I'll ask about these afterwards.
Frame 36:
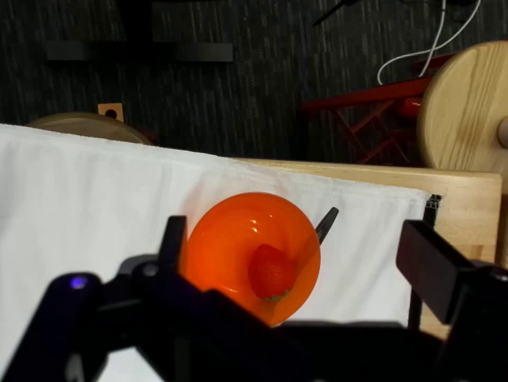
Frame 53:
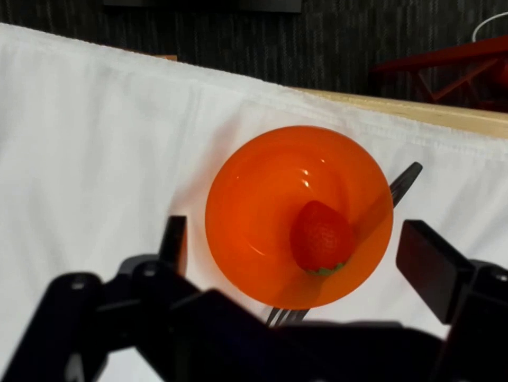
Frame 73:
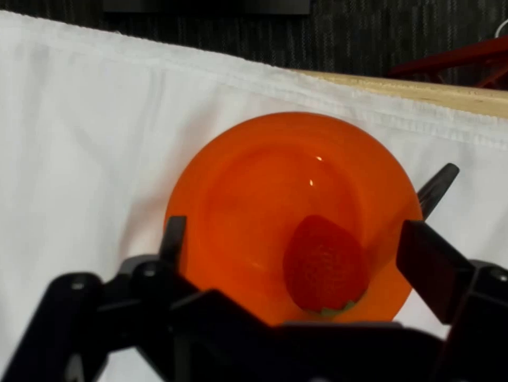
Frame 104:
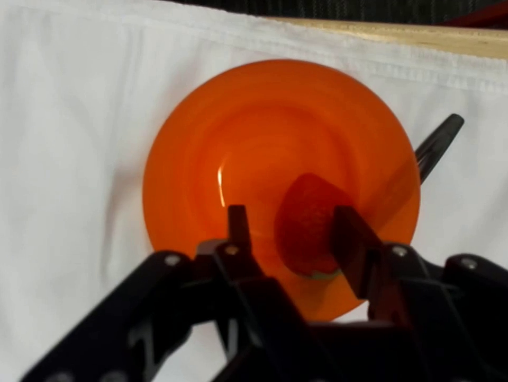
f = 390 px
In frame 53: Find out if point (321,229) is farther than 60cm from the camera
no
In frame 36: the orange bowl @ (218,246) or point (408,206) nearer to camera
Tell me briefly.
It's the orange bowl @ (218,246).
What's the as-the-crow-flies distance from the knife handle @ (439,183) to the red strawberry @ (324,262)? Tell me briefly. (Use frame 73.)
That's roughly 8.9cm.
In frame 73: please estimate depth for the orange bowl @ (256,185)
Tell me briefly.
About 20.1cm from the camera.
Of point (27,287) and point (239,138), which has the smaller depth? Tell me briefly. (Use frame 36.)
Point (27,287) sits closer.
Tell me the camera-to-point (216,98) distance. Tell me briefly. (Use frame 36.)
Roughly 135.7cm.
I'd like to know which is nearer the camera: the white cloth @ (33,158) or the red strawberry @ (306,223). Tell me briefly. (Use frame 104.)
The red strawberry is the nearer one.
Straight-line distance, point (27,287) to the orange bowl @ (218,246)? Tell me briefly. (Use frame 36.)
Best guess: 17.3cm.
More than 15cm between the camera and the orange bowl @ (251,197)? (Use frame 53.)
yes
